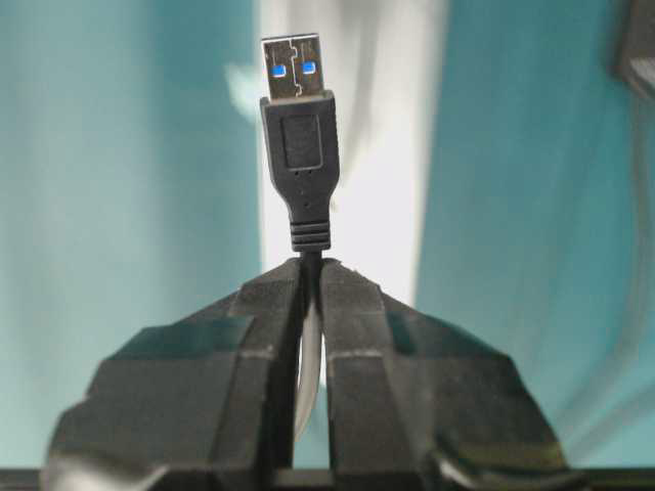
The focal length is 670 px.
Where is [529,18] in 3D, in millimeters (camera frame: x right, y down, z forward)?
(84, -97, 272)

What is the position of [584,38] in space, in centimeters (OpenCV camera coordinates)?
(11.1, -9.2, 28.1)

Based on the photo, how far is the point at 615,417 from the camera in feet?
1.364

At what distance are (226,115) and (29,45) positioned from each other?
75 millimetres

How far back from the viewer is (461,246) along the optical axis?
1.066 ft

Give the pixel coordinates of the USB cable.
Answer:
(299, 134)

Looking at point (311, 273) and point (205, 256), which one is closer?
point (311, 273)

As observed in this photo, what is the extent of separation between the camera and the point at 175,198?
0.921 ft

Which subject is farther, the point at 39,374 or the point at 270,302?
the point at 39,374

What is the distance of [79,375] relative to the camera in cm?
31.4

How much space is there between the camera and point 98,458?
0.210 ft

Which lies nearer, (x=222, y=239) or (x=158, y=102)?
(x=158, y=102)

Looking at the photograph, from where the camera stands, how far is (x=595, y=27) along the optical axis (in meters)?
0.279

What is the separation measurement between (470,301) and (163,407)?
288 millimetres

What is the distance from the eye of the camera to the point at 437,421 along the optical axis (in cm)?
7.2

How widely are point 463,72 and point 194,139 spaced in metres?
0.115

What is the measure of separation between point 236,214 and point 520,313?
16.5 cm

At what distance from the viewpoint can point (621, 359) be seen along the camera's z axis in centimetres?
38.8
